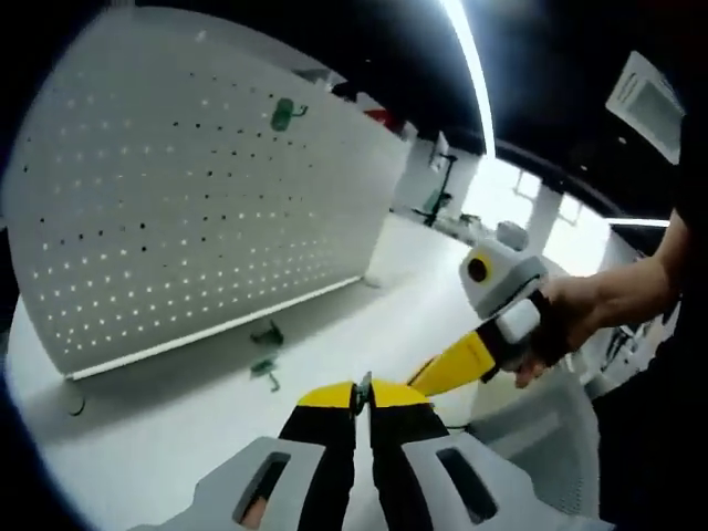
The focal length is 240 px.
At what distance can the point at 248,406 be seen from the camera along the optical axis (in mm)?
223

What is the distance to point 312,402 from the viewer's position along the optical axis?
0.08 meters

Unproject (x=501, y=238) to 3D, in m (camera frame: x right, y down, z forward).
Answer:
(0.139, -0.032, 0.195)

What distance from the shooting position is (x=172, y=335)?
236 mm

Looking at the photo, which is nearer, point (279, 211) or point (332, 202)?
point (279, 211)

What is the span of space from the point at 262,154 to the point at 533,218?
5506 mm

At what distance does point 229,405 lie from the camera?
21.3 cm

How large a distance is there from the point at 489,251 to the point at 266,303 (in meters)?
0.34

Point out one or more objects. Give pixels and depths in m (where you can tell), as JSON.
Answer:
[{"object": "green hook assembly", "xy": [361, 389]}, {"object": "white tabletop", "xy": [165, 431]}, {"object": "large white pegboard mounting plate", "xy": [165, 221], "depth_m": 0.181}]

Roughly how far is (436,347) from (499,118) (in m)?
4.27

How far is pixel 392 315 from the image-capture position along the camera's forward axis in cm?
51.0

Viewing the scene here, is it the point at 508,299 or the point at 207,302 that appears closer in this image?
the point at 508,299

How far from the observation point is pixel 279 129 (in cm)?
24.1

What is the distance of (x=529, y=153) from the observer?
3367 mm

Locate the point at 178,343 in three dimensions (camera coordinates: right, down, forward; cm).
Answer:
(-25.4, 10.3, 25.1)

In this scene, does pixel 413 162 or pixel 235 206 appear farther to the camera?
pixel 413 162

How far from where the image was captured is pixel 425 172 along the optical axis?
4.64 m

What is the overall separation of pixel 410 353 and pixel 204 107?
476 millimetres
